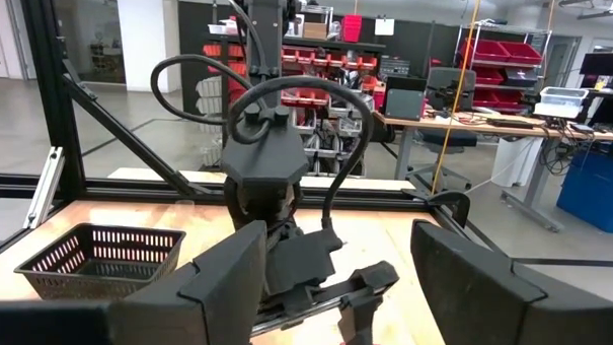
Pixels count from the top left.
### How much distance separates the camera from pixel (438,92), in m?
2.602 m.

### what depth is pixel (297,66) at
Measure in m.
The depth is 2.170 m.

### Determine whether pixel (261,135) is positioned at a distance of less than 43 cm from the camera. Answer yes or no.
Yes.

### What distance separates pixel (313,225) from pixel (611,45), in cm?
Estimated: 588.3 cm.

